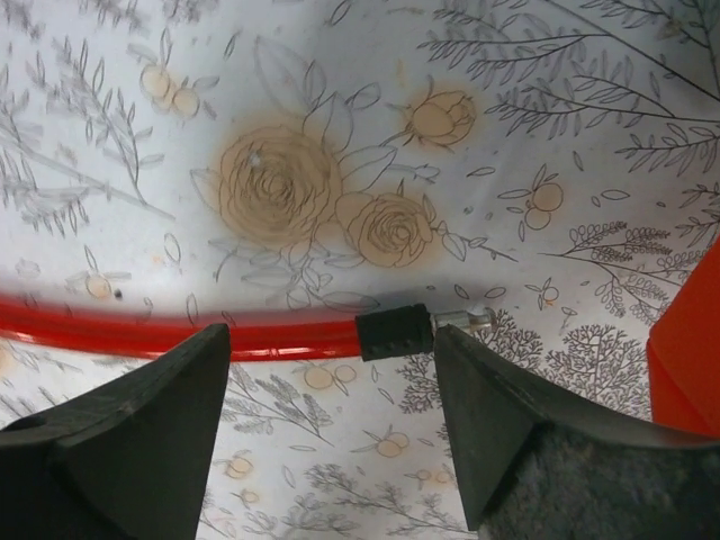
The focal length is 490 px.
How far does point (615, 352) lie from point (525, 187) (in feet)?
0.260

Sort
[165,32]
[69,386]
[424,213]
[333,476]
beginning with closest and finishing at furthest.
1. [165,32]
2. [424,213]
3. [69,386]
4. [333,476]

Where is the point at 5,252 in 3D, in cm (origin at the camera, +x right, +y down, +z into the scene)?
(-12.7, -0.6, 16.6)

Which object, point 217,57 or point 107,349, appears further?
point 107,349

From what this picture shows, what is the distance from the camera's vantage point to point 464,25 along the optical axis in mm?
141

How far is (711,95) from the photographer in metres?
0.152

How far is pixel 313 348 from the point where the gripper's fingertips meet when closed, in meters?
0.034

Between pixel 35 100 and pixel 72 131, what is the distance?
0.013 m

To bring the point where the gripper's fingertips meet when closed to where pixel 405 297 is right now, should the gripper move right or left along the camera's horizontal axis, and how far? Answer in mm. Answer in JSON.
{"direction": "right", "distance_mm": 25}

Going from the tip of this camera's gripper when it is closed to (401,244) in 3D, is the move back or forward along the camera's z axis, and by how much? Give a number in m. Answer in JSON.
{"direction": "forward", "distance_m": 0.020}

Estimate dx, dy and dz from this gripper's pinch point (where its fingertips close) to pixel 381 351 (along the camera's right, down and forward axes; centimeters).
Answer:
(1.6, 0.9, 2.6)

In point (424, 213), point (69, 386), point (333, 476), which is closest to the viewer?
point (424, 213)

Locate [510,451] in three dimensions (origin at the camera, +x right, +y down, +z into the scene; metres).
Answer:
(0.027, 0.032, 0.087)

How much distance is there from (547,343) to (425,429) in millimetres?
61

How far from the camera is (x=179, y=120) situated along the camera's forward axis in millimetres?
149

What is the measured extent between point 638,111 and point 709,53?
0.023 metres

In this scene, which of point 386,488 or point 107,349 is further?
point 386,488

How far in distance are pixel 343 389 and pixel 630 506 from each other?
0.478ft

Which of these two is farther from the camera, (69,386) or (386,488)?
(386,488)

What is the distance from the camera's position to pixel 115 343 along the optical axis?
0.178m

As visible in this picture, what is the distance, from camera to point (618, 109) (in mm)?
152

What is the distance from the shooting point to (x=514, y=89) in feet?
0.489

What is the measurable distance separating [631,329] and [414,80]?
12.3cm

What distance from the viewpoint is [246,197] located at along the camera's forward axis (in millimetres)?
160

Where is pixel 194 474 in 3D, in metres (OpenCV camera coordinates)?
(-0.038, 0.047, 0.110)

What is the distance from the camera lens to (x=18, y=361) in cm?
18.6

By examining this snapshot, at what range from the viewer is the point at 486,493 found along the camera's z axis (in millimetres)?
100
